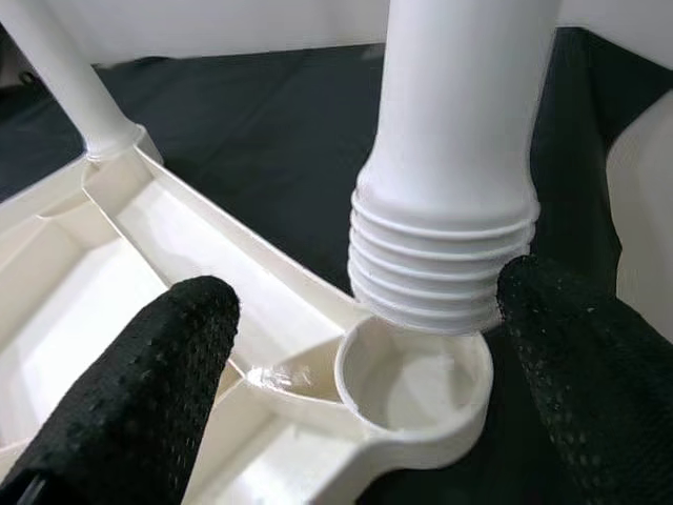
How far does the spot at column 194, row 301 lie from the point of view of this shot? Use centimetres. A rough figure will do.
Maybe 8 cm.
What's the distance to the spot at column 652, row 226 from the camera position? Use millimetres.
Depth: 495 mm.
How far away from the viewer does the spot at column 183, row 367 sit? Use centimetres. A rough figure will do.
Depth: 7 cm.
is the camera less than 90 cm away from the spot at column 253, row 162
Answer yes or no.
Yes.
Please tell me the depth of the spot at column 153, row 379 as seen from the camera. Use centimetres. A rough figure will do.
That's 6 cm.
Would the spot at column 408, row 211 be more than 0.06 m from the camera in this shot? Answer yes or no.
Yes.
